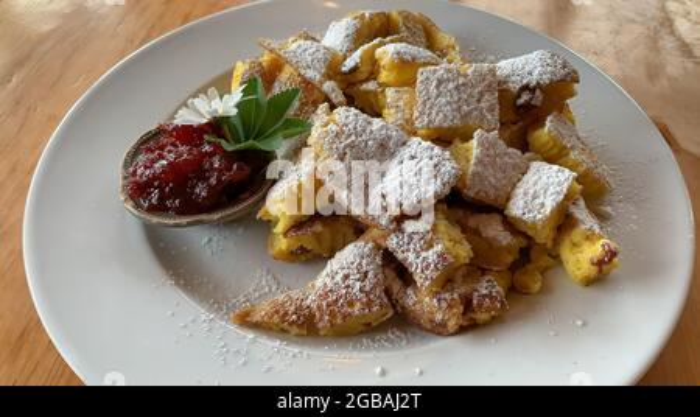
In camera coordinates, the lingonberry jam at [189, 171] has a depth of 43 cm.
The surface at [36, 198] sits 44 cm from the camera.
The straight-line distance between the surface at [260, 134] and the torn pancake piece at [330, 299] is 9 cm.
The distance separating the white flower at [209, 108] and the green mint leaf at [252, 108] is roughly 2 cm.
